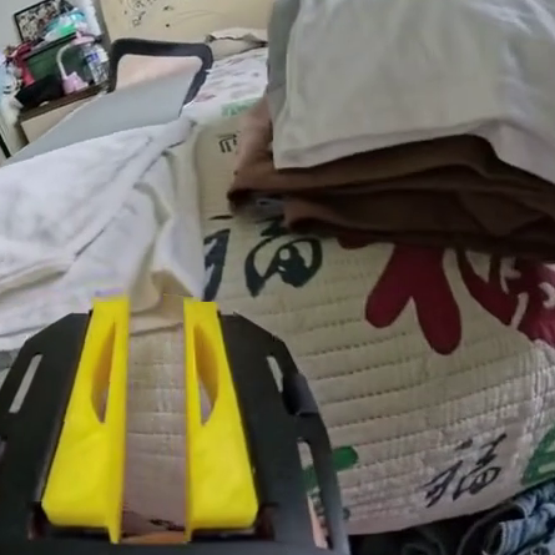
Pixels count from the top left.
Is the camera more than 210cm away from the spot at (170, 70)? (Y/N)
N.
Estimate depth: the spot at (319, 172). [cm] Digits only.
22.1
For this image, determine the depth of the spot at (185, 135). [cm] Digits only.
42.1
What's the z-distance of the spot at (371, 227) from the camera? [cm] Digits only.
21.5
What's nearer the camera in this picture, the spot at (141, 161) or the spot at (341, 114)?
spot at (341, 114)
